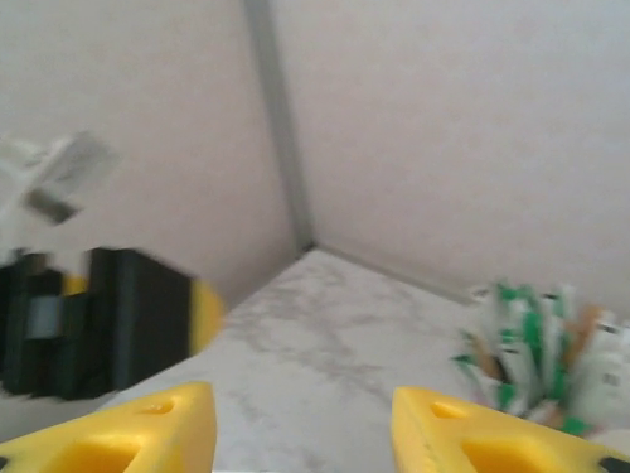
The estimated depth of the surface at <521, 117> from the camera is 23 inches.
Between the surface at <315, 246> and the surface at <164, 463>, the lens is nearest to the surface at <164, 463>.
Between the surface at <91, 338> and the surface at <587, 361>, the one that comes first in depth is the surface at <91, 338>.
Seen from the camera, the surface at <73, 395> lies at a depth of 8 inches.
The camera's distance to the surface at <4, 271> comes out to 9 inches.
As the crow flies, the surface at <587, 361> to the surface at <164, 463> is 16 inches.
